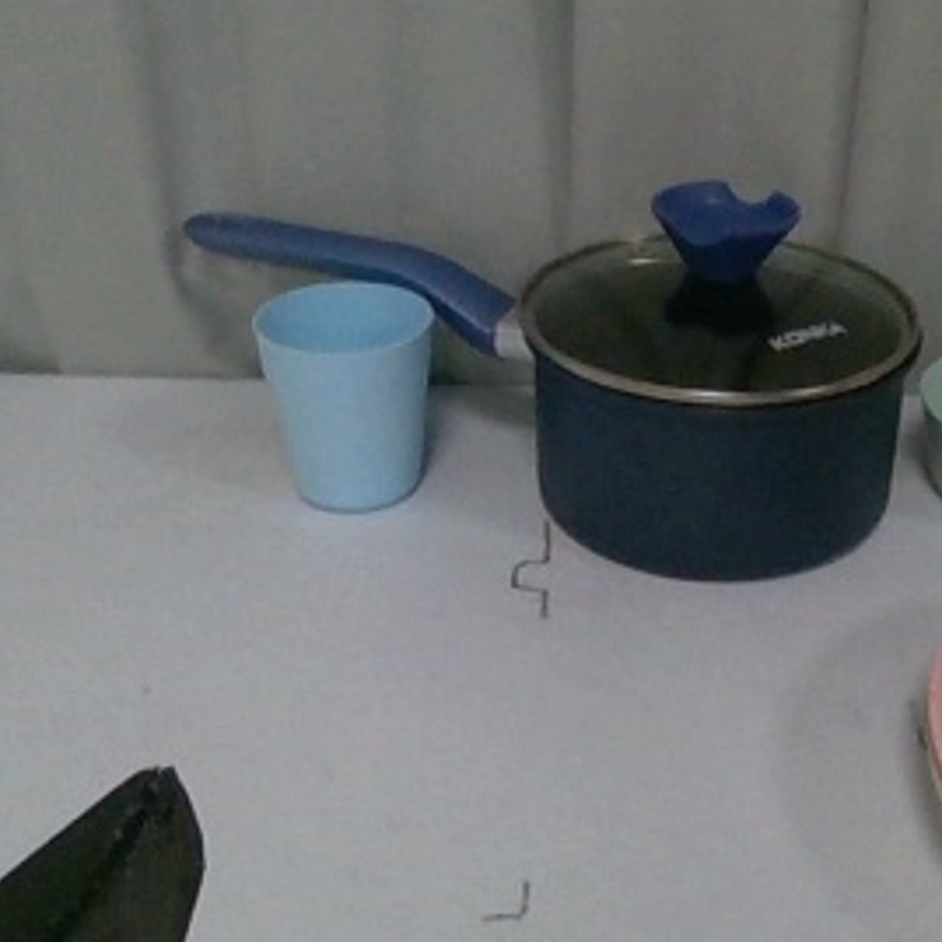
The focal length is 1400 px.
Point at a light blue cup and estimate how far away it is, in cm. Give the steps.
Position in the image: (341, 344)
Edge pixels: (343, 281), (343, 509)
Size in pixels = 509 - 281 = 228 px
Actual size: about 10.3 cm
Distance = focal length * actual size / size in pixels = 1400 * 10.3 / 228 = 63.2 cm
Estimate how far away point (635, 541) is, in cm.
57.9
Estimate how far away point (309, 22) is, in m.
0.600
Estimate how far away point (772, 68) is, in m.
0.614
